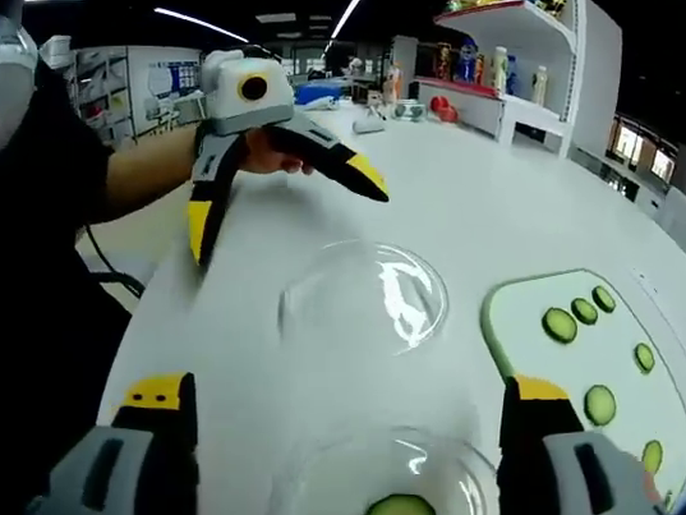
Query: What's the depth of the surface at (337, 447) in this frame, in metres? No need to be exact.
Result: Approx. 0.11 metres.
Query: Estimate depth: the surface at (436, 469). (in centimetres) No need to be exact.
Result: Approx. 10 centimetres.
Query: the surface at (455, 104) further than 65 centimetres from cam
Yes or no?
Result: Yes.
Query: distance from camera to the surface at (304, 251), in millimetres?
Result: Approx. 228 millimetres.
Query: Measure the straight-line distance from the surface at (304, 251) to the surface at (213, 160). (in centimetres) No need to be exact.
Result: Approx. 11 centimetres.
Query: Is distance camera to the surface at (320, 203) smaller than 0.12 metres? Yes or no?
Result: No.
